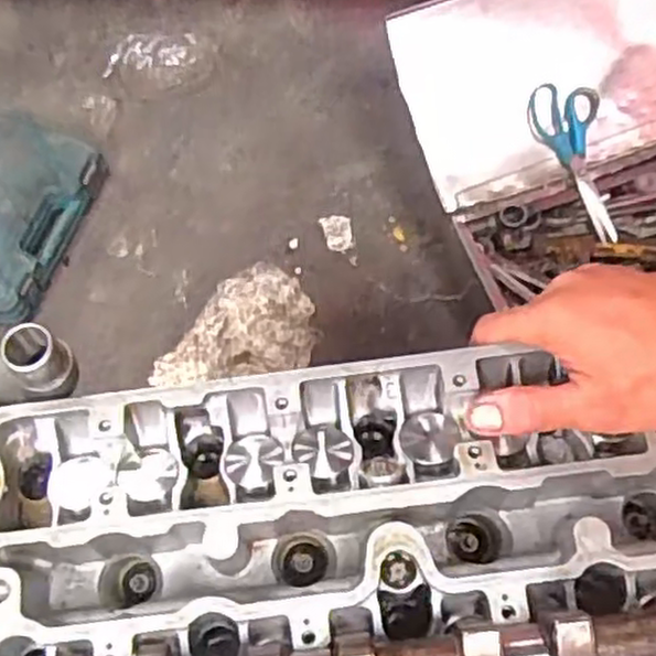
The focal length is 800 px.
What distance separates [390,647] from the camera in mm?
350

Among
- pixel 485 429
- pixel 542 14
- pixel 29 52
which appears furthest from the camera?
pixel 29 52

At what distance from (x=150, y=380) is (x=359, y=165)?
0.412 m

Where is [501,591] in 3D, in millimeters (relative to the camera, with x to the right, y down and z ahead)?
(81, 124, 372)

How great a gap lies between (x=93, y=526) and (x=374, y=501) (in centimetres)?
14.0

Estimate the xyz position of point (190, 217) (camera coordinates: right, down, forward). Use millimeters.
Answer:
(-192, -152, 1119)

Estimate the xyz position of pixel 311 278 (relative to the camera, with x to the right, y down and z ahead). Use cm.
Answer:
(-2.2, -6.4, 105.8)

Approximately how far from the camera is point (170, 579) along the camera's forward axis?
410mm

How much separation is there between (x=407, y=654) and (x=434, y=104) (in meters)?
0.754

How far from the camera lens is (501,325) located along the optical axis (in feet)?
1.387

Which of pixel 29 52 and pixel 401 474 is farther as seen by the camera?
pixel 29 52

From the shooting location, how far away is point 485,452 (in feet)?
1.318

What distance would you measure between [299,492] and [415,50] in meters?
0.709

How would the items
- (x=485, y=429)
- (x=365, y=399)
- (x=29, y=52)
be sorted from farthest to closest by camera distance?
(x=29, y=52) → (x=365, y=399) → (x=485, y=429)

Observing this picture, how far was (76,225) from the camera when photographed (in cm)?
107.0

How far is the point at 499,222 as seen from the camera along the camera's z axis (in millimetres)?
984

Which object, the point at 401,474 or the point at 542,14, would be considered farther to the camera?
the point at 542,14

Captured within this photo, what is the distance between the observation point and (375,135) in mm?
1144

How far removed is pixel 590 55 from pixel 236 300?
0.531 meters

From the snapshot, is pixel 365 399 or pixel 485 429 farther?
pixel 365 399

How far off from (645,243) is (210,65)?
635 millimetres

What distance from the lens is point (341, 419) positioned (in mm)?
429

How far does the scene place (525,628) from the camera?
356 millimetres
